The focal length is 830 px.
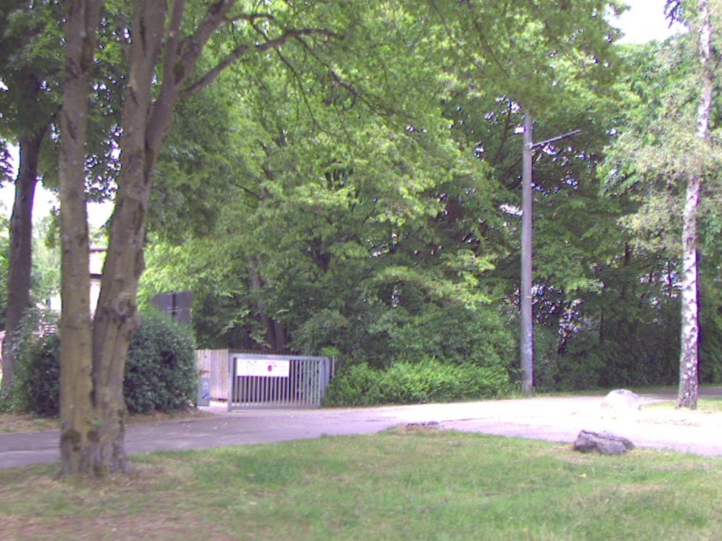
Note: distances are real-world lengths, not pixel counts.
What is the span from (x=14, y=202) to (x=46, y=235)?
44220 mm

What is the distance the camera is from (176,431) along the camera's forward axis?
1312 centimetres

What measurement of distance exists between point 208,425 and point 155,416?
1.42 metres

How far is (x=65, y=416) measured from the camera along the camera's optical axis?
7.68 meters

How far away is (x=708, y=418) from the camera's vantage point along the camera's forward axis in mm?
16376

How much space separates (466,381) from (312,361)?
5.22 meters

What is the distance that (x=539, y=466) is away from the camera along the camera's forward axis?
9.28 m

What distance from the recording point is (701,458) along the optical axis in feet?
33.6

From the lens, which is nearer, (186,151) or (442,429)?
(442,429)

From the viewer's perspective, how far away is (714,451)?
11.6 metres

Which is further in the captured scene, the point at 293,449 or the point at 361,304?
the point at 361,304

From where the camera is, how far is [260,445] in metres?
11.2

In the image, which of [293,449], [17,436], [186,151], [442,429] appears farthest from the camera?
[186,151]

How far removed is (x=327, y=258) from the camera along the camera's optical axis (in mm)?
26724

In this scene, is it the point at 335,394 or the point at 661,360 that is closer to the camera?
the point at 335,394

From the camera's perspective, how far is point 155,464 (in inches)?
367

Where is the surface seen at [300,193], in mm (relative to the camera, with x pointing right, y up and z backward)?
(-1532, 1814, -20763)

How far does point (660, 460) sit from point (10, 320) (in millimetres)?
44776

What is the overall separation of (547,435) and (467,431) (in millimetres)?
1275

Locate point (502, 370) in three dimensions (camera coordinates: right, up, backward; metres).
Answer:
(3.73, -2.63, -23.47)

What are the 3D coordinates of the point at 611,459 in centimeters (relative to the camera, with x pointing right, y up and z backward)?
(284, -211, -1016)

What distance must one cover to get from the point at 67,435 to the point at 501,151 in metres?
21.9

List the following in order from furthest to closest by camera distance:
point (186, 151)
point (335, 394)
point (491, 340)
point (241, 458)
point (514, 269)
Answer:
point (514, 269), point (491, 340), point (335, 394), point (186, 151), point (241, 458)
